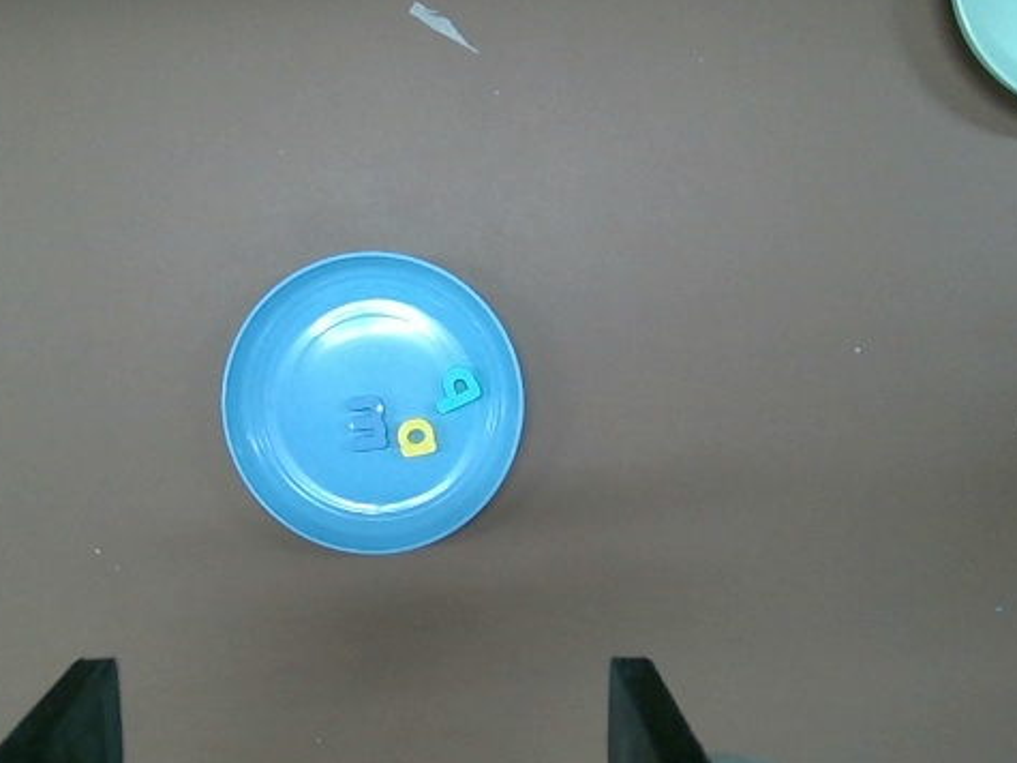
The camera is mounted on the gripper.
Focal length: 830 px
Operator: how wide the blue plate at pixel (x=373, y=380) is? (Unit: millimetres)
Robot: 197 mm
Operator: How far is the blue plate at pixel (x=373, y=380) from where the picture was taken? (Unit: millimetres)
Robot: 557 mm
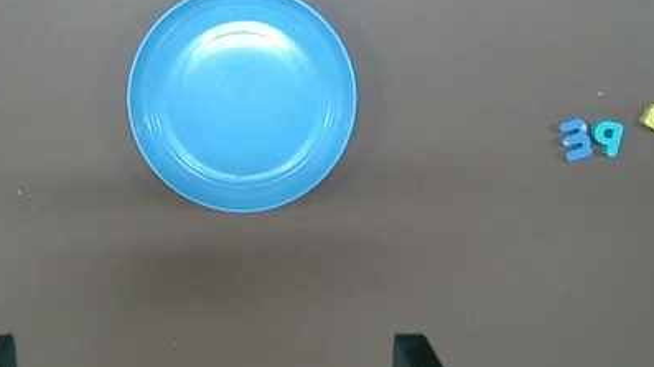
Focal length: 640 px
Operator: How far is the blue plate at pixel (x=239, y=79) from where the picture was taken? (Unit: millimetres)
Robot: 566 mm
